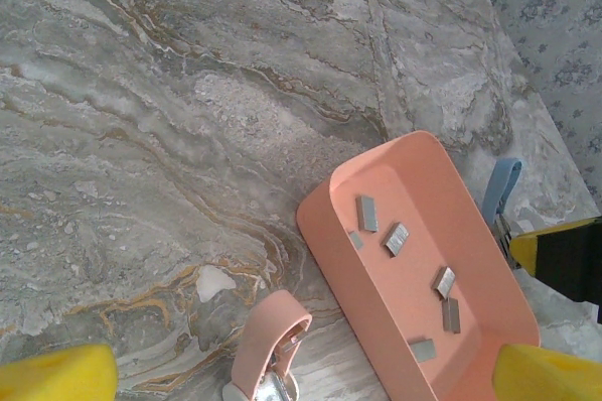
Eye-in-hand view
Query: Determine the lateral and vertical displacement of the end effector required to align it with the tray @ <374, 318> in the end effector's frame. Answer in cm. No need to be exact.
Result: Right 4 cm / down 7 cm.
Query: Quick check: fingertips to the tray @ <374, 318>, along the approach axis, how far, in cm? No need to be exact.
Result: Roughly 11 cm.
